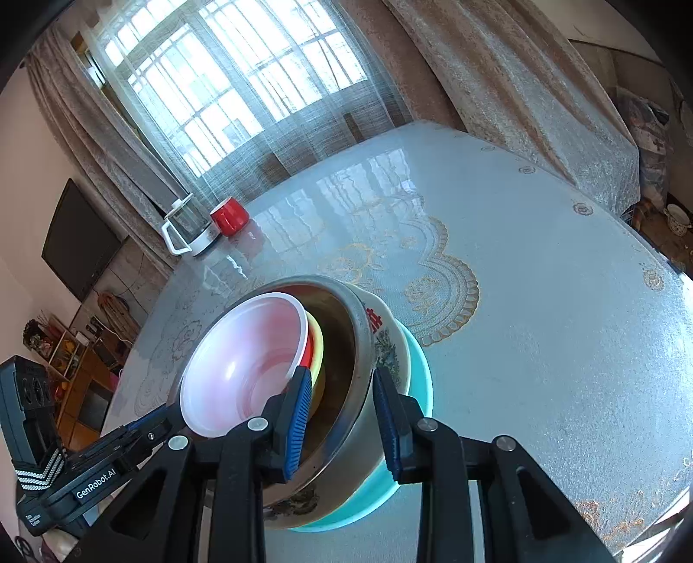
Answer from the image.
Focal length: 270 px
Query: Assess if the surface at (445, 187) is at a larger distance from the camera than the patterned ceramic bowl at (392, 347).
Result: yes
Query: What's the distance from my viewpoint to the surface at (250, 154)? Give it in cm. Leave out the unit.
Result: 98.5
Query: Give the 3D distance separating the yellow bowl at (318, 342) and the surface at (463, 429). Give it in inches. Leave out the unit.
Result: 4.3
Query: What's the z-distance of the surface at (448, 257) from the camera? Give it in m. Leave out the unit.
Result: 0.249
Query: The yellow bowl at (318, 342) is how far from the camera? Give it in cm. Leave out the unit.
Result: 15.0
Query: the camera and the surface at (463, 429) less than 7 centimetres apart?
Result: no
